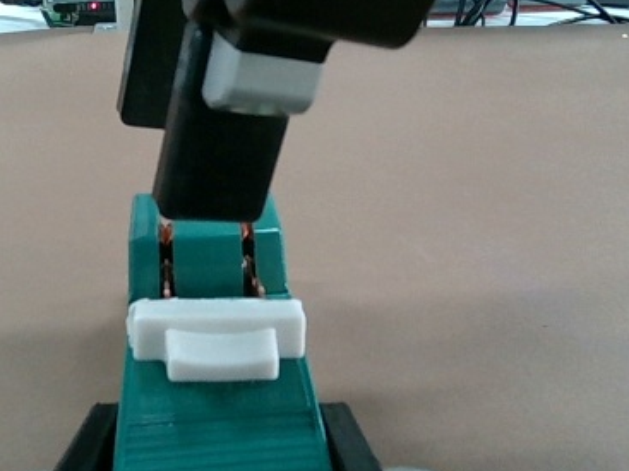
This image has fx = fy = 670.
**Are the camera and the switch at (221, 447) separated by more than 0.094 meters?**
yes

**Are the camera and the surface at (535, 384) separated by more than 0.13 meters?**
yes

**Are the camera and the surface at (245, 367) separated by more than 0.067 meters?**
yes

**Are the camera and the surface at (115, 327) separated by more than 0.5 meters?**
no

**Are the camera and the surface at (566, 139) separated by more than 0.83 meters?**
no

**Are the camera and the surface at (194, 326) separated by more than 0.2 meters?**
no

